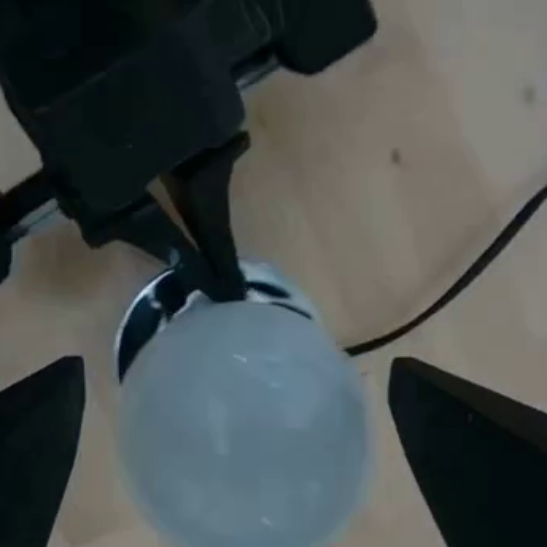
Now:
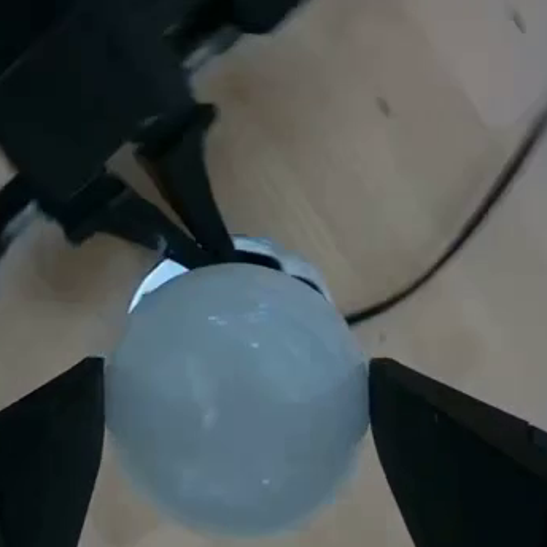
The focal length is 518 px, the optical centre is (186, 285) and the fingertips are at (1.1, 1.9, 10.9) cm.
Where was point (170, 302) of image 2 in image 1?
[192, 337]
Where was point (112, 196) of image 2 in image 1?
[136, 208]
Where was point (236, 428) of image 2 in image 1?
[246, 457]
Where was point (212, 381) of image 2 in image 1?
[229, 410]
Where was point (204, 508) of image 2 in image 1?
[205, 527]
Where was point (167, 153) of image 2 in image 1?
[194, 176]
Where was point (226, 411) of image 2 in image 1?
[239, 439]
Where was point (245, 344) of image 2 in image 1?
[264, 383]
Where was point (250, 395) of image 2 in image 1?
[263, 428]
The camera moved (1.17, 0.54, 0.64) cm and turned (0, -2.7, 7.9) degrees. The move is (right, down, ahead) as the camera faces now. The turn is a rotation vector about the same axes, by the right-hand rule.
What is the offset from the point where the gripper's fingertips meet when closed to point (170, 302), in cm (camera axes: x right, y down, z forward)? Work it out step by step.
Same point in image 1: (192, 337)
Lens distortion: small
With the camera's turn undone = (192, 337) rotated by (0, 2.7, -7.9) degrees = (223, 334)
Disparity in x = 223 - 170 = 53 px
Pixels from centre = 223 - 186 = 37 px
Depth = (focal length × move right - pixels from centre × move ahead) / disparity = (518 × 1.17 - 37 × 0.64) / 53 = (606.06 - 23.68) / 53 = 582.38 / 53 = 11.0 cm
Right of the camera = (x - centre x) × depth / focal length = (170 - 186) × 11.0 / 518 = -0.3 cm
Down from the camera = (y - centre y) × depth / focal length = (302 - 285) × 11.0 / 518 = 0.4 cm
Offset = (right, down, depth) - fingertips = (-0.3, 0.4, 11.0) - (1.1, 1.9, 10.9) = (-1.4, -1.5, 0.1) cm
Would the fingertips close on that exact spot? maybe
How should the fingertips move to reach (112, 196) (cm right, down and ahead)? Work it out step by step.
Same point in image 1: (136, 208)
Lens distortion: small
With the camera's turn undone = (136, 208) rotated by (0, 2.7, -7.9) degrees = (150, 214)
Disparity in x = 150 - 112 = 38 px
Pixels from centre = 150 - 186 = -36 px
Depth = (focal length × move right - pixels from centre × move ahead) / disparity = (518 × 1.17 - (-36) × 0.64) / 38 = (606.06 - (-23.04)) / 38 = 629.1 / 38 = 16.6 cm
Right of the camera = (x - centre x) × depth / focal length = (112 - 186) × 16.6 / 518 = -2.4 cm
Down from the camera = (y - centre y) × depth / focal length = (196 - 285) × 16.6 / 518 = -2.9 cm
Offset = (right, down, depth) - fingertips = (-2.4, -2.9, 16.6) - (1.1, 1.9, 10.9) = (-3.5, -4.8, 5.7) cm
Would the fingertips close on that exact spot? no
